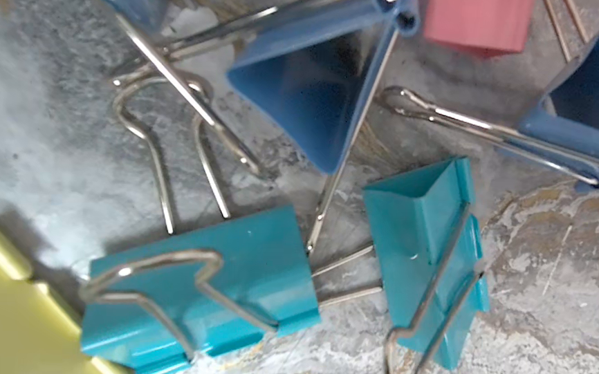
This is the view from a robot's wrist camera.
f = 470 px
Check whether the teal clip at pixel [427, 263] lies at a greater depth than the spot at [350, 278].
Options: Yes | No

No

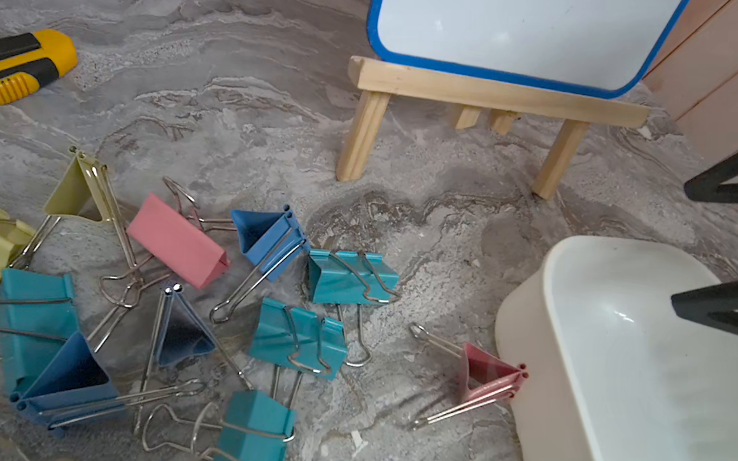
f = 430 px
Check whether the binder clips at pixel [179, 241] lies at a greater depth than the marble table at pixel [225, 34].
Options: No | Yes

No

